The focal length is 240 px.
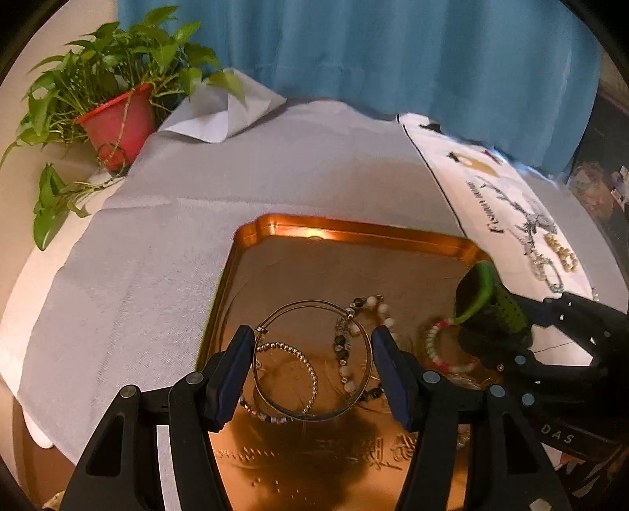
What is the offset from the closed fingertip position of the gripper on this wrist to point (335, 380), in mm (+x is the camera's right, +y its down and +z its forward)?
(15, 40, 17)

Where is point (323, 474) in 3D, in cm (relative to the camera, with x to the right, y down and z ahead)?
(0.7, 12.8, 10.9)

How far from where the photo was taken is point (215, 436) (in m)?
0.119

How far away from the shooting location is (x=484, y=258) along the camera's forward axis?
205 mm

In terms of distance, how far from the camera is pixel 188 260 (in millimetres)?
202

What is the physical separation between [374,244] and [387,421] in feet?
0.503

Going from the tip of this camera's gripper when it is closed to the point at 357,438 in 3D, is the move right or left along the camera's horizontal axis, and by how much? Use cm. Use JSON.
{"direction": "right", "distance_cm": 2.8}

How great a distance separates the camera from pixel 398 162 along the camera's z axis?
335mm

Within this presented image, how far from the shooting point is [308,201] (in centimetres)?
25.8

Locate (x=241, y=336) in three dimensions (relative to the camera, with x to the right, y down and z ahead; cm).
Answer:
(-2.8, 2.7, 9.0)

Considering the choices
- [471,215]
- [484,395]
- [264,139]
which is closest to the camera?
[484,395]

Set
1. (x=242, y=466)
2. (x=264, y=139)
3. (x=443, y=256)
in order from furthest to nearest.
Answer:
1. (x=264, y=139)
2. (x=443, y=256)
3. (x=242, y=466)

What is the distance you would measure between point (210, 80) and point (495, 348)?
1.612 ft

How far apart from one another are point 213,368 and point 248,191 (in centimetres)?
23.5

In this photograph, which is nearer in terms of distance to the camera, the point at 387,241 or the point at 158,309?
the point at 158,309

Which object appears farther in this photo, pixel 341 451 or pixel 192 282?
pixel 192 282

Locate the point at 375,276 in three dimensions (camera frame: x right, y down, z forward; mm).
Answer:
(53, 8, 200)

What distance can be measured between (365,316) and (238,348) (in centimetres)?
11.3

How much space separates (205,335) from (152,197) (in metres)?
0.231

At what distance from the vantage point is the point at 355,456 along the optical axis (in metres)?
0.117

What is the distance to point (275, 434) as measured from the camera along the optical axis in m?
0.125

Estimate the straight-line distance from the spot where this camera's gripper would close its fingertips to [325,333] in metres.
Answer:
0.041

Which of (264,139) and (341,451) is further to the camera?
(264,139)

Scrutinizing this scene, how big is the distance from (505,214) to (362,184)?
23.9 cm

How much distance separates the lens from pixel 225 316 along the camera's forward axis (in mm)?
172

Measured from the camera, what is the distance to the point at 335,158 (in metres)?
0.325

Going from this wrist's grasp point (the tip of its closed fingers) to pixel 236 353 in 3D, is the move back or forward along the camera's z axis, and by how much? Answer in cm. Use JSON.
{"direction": "back", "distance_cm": 5.0}
